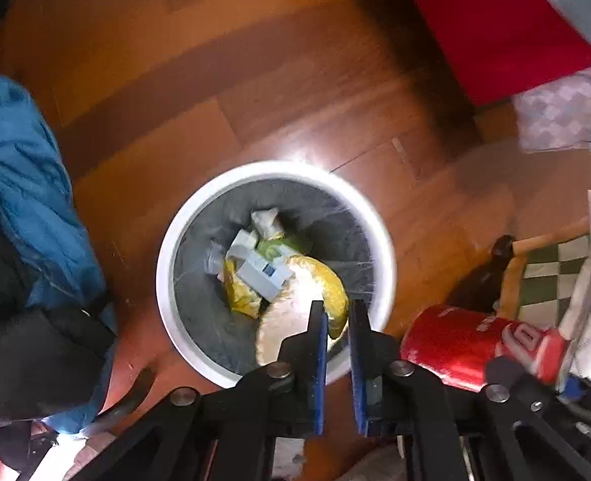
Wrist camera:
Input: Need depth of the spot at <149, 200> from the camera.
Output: It's about 52.7 cm away.
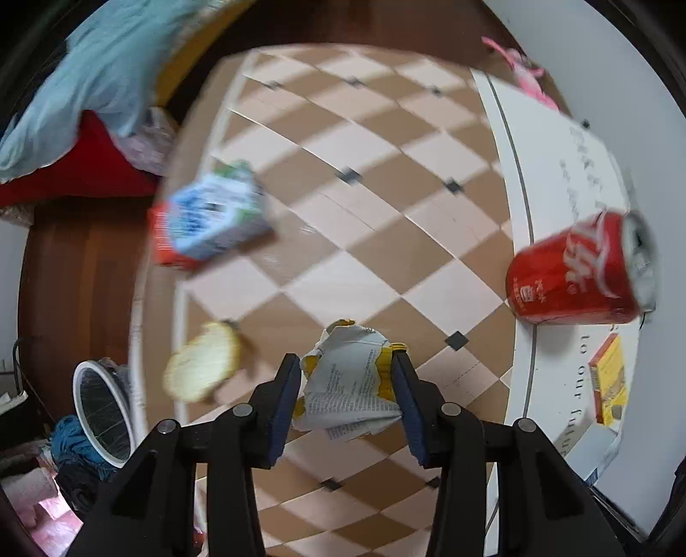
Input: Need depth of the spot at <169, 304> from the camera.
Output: It's about 20.0 cm away.
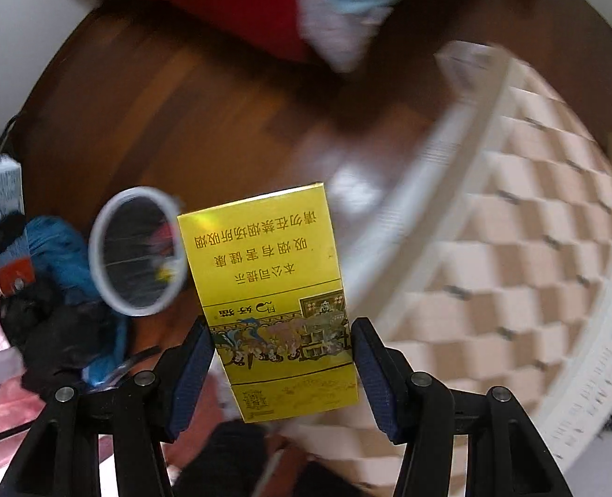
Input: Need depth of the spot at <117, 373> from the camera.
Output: It's about 61.2 cm away.
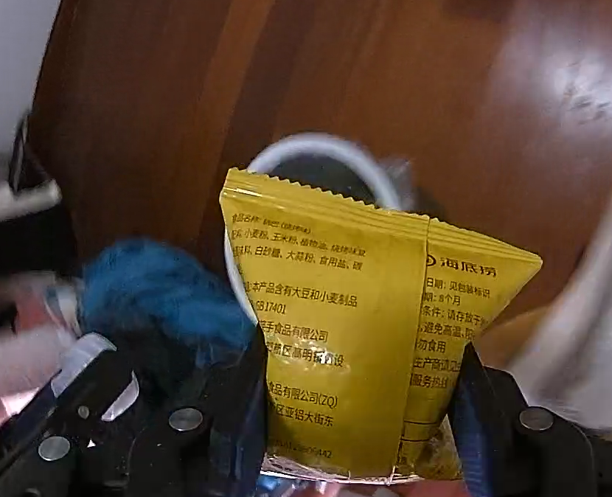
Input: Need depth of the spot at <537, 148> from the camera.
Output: It's about 61.4 cm away.
